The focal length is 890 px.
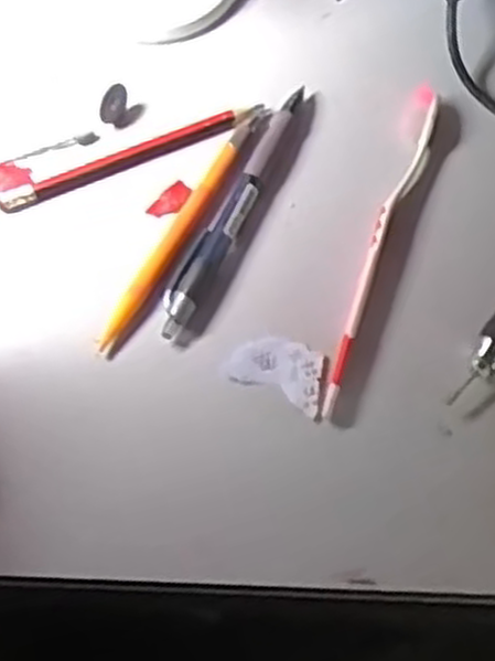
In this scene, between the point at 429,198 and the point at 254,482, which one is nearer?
the point at 254,482

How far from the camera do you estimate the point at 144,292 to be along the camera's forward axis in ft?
1.281

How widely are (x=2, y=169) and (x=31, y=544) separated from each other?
17.1cm

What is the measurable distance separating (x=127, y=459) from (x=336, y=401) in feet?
0.294

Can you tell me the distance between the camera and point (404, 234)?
1.315 feet

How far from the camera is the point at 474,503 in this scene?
0.362 metres

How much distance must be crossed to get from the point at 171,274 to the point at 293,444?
0.297ft

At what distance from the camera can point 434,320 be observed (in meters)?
0.387

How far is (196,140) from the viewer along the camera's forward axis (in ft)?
1.377

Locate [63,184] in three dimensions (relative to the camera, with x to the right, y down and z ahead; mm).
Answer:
(-84, -67, 408)

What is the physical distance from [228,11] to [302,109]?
0.068 meters

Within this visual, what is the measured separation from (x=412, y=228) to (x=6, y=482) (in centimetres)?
20.6

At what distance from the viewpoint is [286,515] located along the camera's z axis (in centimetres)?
36.0

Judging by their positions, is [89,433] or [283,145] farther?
[283,145]

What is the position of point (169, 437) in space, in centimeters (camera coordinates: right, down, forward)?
(-3.2, 4.4, 37.7)

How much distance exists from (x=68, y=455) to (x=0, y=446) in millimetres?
27

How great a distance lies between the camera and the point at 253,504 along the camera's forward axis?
36.4cm

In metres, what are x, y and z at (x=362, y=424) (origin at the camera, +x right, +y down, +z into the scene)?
(0.048, 0.039, 0.373)

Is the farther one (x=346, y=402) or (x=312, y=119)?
(x=312, y=119)

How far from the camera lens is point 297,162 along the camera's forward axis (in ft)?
1.367

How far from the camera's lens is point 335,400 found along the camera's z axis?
0.374 m
